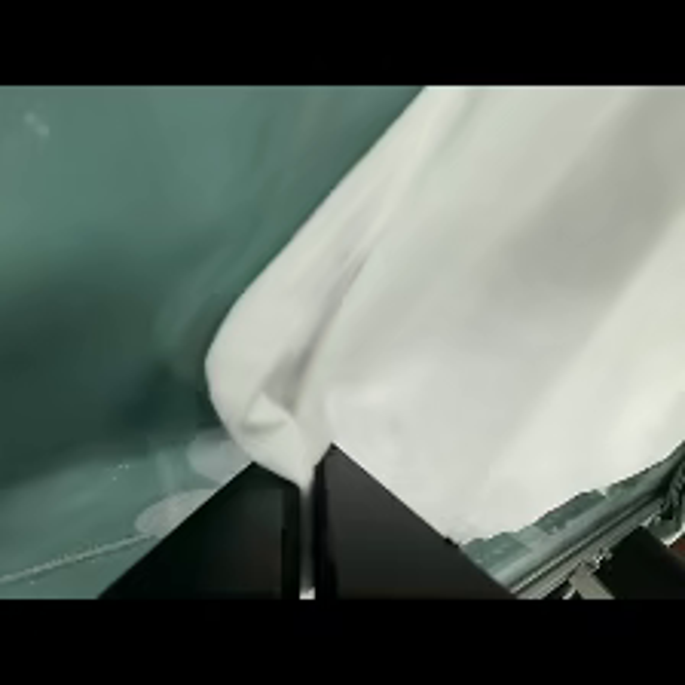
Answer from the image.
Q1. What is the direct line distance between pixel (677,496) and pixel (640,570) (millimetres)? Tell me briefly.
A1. About 131 mm apart.

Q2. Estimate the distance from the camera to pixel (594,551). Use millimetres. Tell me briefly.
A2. Approximately 644 mm.

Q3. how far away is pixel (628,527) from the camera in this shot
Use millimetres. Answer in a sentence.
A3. I'd estimate 694 mm.

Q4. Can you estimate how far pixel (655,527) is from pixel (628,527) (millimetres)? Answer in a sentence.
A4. My estimate is 109 mm.

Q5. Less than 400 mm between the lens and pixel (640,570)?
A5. no

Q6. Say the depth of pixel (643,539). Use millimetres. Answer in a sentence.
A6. Pixel (643,539) sits about 714 mm away.

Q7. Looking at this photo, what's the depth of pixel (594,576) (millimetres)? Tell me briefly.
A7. Roughly 676 mm from the viewpoint.

